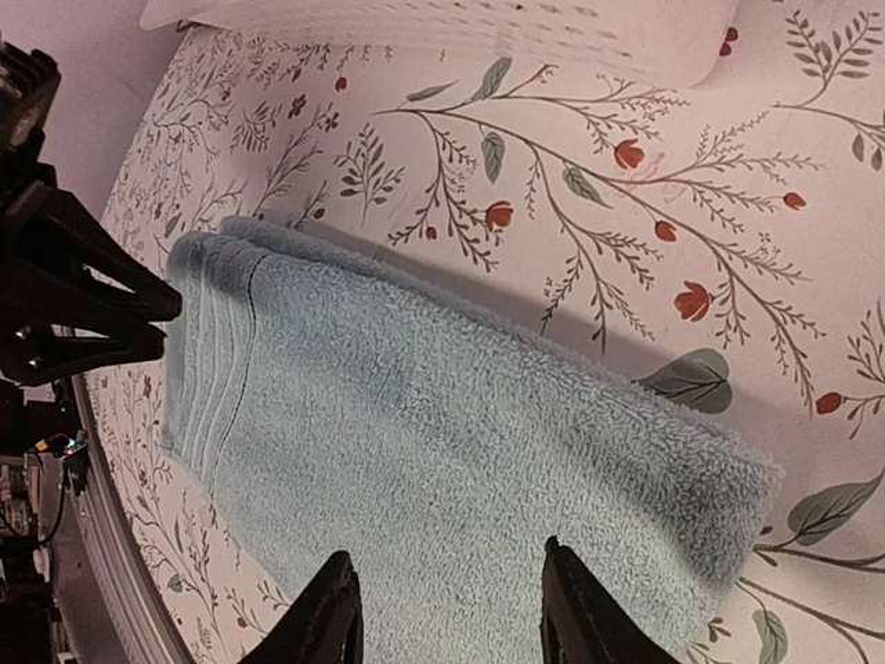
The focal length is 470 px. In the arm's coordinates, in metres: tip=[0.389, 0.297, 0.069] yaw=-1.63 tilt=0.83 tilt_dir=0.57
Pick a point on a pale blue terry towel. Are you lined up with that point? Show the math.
Pale blue terry towel: at (357, 411)
Going straight down, the gripper lands at: (539, 524)
Offset right in the image ~ -0.072 m
Offset up in the image ~ 0.038 m
Image right, in the arm's axes = (cos(yaw), sin(yaw)) = (cos(-1.63), sin(-1.63)) = (-0.059, -0.998)
Image up, in the arm's axes = (-sin(yaw), cos(yaw)) = (0.998, -0.059)
Move = offset right * image right + offset up * image up = -0.072 * (-0.059, -0.998) + 0.038 * (0.998, -0.059) = (0.042, 0.070) m
Target = tip + move = (0.389, 0.297) + (0.042, 0.070) = (0.431, 0.367) m
Distance to move = sqrt(0.042**2 + 0.070**2) = 0.082 m
Lined up (within 0.02 m)? 0.082 >= 0.02, so no
